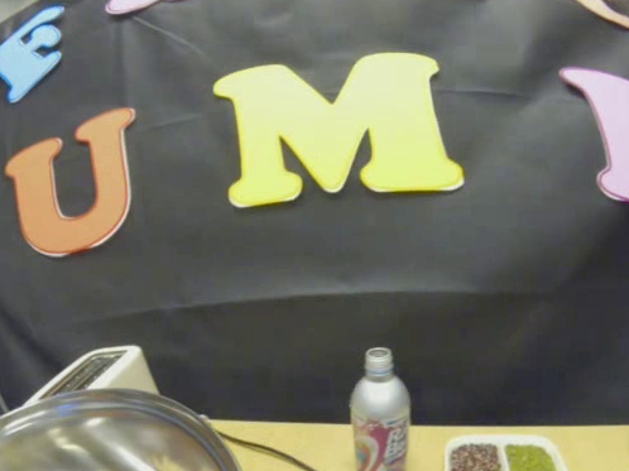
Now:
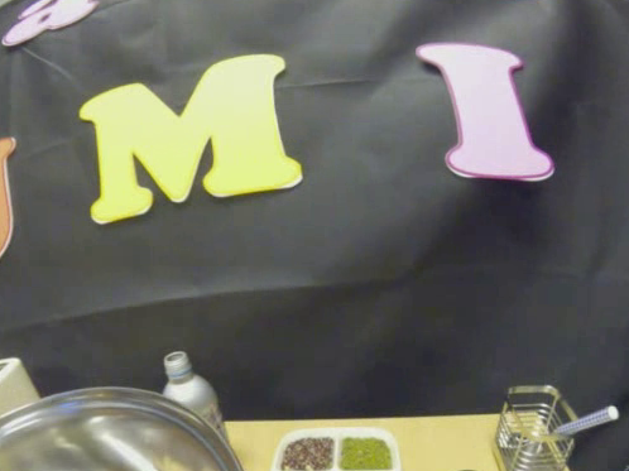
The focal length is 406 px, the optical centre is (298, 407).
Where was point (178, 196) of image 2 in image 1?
[332, 186]
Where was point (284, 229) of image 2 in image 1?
[442, 232]
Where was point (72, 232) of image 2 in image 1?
[201, 216]
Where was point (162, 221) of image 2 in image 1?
[308, 211]
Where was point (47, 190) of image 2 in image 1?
[173, 167]
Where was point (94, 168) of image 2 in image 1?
[233, 147]
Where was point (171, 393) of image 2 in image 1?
[367, 392]
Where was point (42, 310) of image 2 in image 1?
[159, 296]
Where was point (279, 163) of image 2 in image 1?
[441, 164]
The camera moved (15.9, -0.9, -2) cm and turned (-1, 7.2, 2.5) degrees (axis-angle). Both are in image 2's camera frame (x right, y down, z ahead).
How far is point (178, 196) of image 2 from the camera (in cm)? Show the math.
Same point in image 1: (332, 186)
Lens distortion: too large to triangulate
Estimated depth ≈ 54.4 cm
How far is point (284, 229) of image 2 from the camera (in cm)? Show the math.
Same point in image 1: (442, 232)
Lens distortion: too large to triangulate
Estimated depth ≈ 56.1 cm
